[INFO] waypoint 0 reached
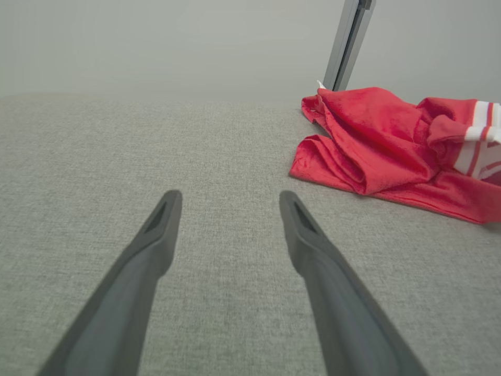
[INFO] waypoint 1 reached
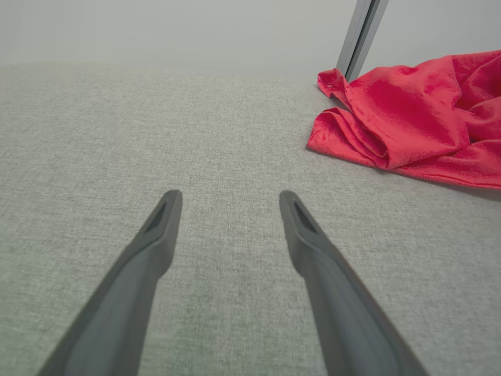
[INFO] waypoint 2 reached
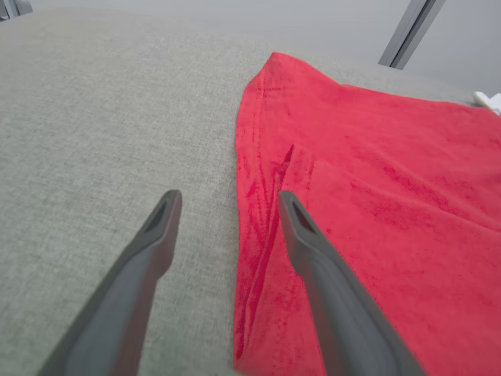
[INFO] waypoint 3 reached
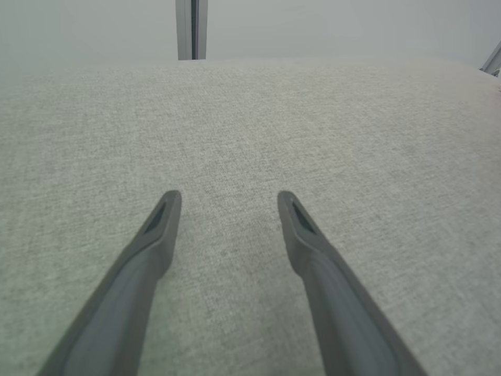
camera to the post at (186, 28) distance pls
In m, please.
0.503 m
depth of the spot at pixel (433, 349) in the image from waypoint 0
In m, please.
0.137 m
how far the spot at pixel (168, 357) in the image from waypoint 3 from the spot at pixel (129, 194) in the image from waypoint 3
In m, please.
0.072 m
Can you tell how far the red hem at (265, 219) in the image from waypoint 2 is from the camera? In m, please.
0.137 m
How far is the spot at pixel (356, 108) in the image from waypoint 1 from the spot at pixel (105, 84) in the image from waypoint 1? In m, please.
0.271 m
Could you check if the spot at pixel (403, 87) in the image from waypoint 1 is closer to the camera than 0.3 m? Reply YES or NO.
YES
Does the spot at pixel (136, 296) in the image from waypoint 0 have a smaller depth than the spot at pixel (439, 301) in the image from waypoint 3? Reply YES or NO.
YES
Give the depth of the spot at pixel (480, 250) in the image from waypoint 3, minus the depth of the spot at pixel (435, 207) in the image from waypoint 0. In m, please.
-0.078 m
